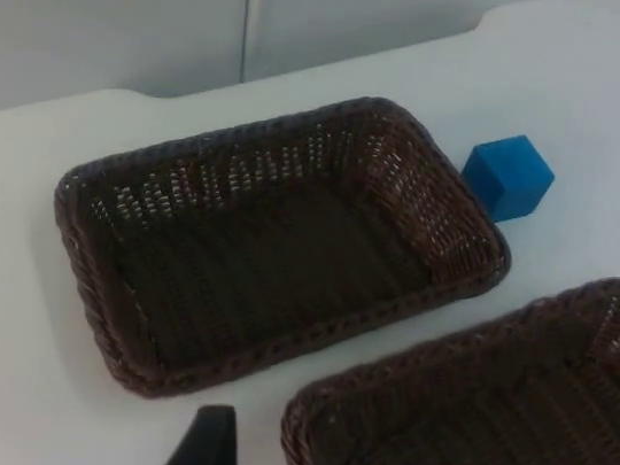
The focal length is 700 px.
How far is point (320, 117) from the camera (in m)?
0.564
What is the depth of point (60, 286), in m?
0.532
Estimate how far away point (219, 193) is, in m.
0.562
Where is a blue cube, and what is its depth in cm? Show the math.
Pixel: (506, 176)
Edges: (485, 142), (532, 210)
Size in the image = sqrt((532 - 485)^2 + (210 - 142)^2) = 83 px
True size: about 7.2 cm
Depth = focal length * true size / size in the image = 700 * 7.2 / 83 = 60.7 cm
